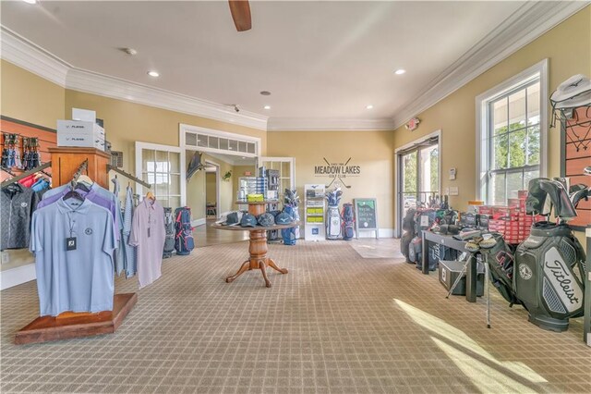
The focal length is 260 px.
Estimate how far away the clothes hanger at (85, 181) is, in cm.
218.4
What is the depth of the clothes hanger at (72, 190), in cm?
209.8
